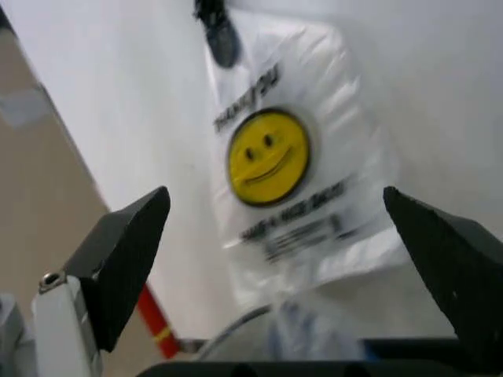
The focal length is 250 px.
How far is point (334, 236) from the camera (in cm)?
39.3
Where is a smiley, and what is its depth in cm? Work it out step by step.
Location: (269, 149)
Edge pixels: (228, 157), (309, 157)
Span in pixels = 309 - 228 = 81 px
Physical span ≈ 13.6 cm
Distance from the camera = focal length · physical span / span in pixels = 250 · 13.6 / 81 = 42.0 cm
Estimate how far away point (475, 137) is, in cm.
27.7
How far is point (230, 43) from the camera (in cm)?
38.6
